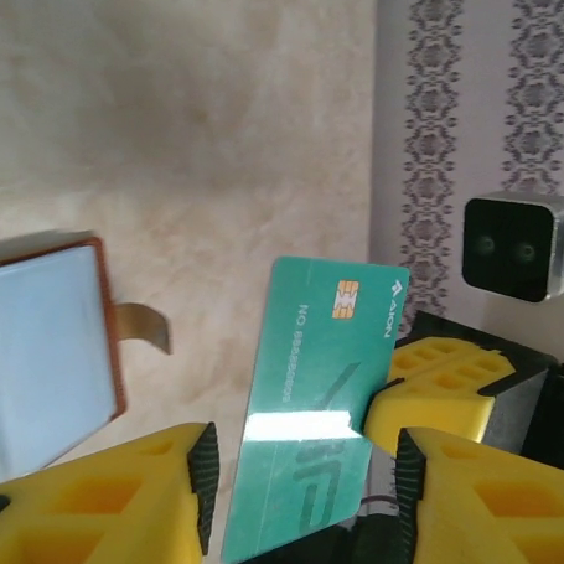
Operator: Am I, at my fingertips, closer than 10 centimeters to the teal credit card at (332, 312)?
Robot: yes
